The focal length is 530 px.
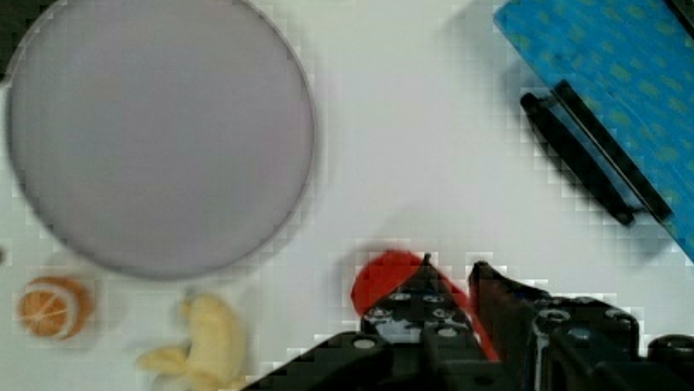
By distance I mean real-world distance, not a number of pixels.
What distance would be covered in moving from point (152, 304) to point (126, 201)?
0.085 meters

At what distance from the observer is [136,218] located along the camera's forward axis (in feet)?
1.338

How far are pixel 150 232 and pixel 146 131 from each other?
0.077 m

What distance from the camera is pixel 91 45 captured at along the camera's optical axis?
38.4 cm

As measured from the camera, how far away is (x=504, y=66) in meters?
0.402

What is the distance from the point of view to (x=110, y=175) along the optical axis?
1.329ft

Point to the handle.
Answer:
(586,153)

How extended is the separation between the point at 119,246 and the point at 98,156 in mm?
70

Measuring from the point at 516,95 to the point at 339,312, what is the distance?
0.217 m

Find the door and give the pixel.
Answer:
(619,86)

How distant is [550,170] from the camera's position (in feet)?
1.320

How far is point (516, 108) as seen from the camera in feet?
1.318

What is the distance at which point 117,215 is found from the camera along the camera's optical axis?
408 millimetres

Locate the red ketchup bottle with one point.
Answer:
(383, 278)

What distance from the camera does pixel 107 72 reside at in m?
0.390

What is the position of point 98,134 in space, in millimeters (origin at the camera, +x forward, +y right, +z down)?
(400, -186, -46)

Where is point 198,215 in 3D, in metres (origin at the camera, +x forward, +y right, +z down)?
(0.407, -0.114, 0.015)
